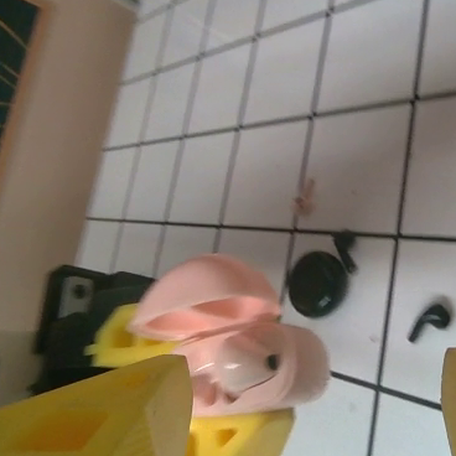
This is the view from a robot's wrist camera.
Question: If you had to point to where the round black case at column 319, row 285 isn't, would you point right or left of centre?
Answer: left

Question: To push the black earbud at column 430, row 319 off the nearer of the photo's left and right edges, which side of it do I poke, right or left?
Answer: left

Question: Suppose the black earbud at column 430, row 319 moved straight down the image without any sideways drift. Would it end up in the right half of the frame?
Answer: yes

